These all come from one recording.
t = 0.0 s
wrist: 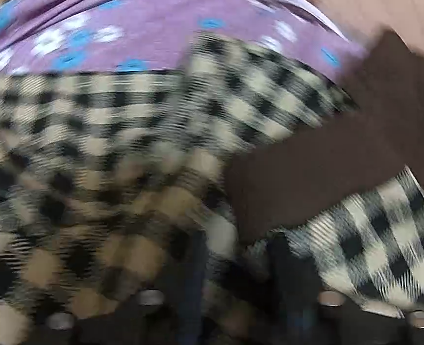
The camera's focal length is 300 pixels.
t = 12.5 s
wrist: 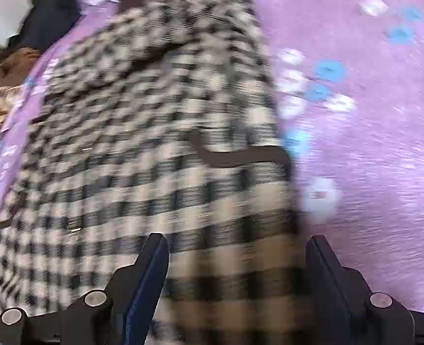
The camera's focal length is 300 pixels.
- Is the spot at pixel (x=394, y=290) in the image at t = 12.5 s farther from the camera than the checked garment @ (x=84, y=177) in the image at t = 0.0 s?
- No
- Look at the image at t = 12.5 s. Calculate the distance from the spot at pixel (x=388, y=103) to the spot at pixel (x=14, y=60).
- 35 inches
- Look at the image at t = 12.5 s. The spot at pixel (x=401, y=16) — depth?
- 8 inches
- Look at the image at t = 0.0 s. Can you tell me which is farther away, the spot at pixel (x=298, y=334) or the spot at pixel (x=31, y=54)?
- The spot at pixel (x=31, y=54)
